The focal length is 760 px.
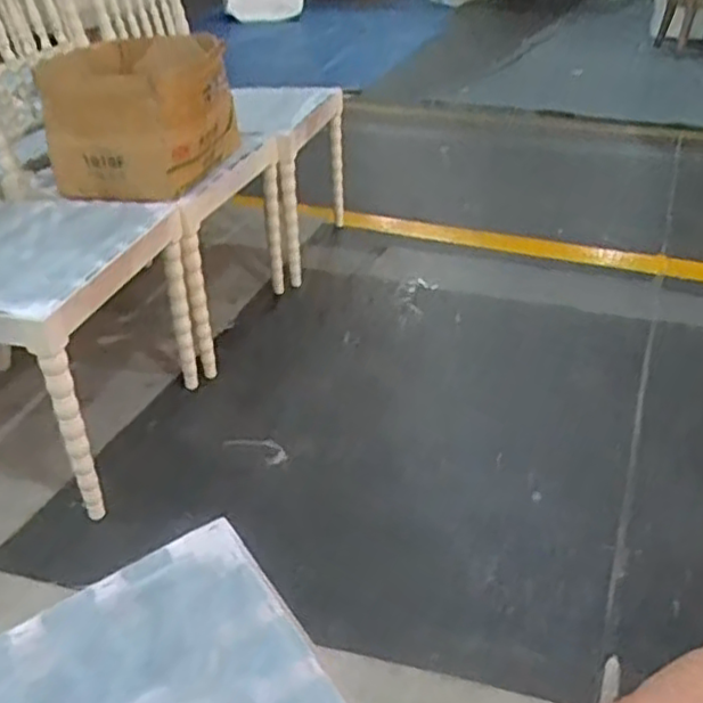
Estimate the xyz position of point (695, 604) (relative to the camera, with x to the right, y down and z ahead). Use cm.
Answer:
(52.4, 38.5, 115.2)

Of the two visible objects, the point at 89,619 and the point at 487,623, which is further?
the point at 487,623

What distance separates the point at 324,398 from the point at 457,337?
381mm

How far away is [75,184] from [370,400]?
757mm

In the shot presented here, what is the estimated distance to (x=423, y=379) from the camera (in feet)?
5.524

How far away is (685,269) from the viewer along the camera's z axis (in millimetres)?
2031

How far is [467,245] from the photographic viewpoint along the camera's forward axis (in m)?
2.342

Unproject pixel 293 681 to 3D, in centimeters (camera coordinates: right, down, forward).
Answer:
(-4.7, 26.6, 60.7)

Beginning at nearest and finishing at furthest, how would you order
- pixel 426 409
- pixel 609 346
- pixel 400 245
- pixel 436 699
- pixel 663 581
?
pixel 436 699 → pixel 663 581 → pixel 426 409 → pixel 609 346 → pixel 400 245

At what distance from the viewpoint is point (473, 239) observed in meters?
2.328

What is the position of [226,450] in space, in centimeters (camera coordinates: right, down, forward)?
(-25.4, 20.1, 153.2)

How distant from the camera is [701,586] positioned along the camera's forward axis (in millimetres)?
1172

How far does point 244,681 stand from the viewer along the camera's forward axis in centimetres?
60.8

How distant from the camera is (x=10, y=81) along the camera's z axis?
5.695 feet

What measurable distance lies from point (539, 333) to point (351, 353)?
0.455 meters

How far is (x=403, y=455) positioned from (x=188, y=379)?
0.547 m

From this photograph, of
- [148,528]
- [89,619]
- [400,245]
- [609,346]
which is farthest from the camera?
[400,245]

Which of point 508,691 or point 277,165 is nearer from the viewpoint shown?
point 508,691

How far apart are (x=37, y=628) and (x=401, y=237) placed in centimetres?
188.7

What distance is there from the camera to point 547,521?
1.348 metres

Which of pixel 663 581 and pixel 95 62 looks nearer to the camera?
pixel 663 581

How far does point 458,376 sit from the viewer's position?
170.2cm

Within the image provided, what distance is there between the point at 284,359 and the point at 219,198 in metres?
0.382
